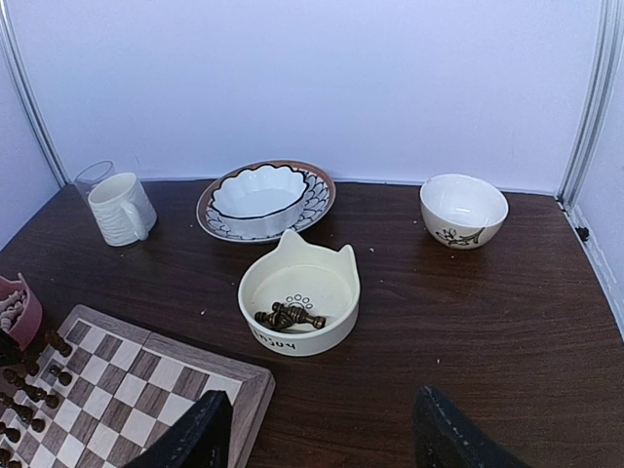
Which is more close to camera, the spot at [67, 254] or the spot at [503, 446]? spot at [503, 446]
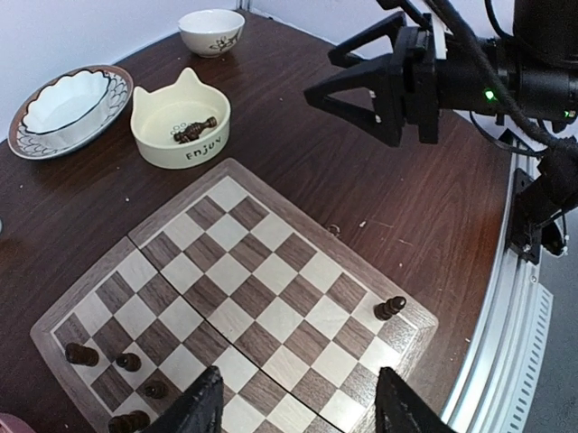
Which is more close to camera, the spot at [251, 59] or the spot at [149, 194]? spot at [149, 194]
